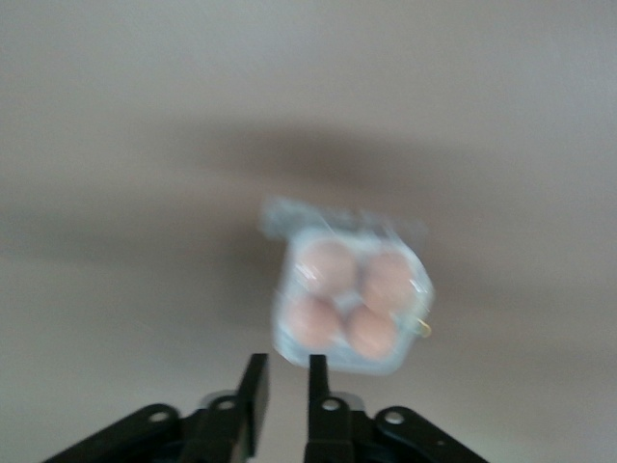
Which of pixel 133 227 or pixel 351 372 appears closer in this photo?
pixel 133 227

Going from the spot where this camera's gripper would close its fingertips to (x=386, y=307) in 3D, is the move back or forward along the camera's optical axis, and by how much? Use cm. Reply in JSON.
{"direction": "forward", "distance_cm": 12.1}

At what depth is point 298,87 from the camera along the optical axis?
25.6cm

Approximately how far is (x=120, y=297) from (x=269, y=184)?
0.516ft

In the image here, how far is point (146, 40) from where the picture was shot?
0.771 feet

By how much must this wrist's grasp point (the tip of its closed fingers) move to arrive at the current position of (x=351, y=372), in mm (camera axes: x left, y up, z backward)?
(-50, -74, -206)

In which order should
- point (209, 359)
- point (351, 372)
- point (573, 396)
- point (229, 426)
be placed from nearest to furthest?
point (229, 426) → point (209, 359) → point (351, 372) → point (573, 396)

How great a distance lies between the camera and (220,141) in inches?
10.46

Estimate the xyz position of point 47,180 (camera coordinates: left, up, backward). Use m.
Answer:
(0.188, 0.039, -0.264)

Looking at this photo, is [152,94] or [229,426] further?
[152,94]

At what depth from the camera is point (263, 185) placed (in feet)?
0.927

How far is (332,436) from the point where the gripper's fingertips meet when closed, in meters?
0.069

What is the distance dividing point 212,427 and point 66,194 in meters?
0.238

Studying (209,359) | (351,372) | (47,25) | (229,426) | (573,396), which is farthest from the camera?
(573,396)

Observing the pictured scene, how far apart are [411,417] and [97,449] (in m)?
0.086

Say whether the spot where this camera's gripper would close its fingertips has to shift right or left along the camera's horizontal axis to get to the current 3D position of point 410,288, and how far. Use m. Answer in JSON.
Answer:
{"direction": "right", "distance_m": 0.085}

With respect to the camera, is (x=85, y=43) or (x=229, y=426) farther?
(x=85, y=43)

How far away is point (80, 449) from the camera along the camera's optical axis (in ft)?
0.313

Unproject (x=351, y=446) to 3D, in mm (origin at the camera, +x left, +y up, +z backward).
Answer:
(-10, -52, -92)

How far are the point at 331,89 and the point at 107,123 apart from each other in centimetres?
15.5

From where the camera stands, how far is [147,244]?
0.292m

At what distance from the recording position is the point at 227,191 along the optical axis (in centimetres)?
28.1

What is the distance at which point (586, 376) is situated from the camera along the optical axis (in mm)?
411

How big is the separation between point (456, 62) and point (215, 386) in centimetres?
34.4

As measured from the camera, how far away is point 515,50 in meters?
0.261

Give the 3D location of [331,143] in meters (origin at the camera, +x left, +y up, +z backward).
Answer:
(-0.014, 0.068, -0.275)

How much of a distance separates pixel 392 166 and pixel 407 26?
9.5cm
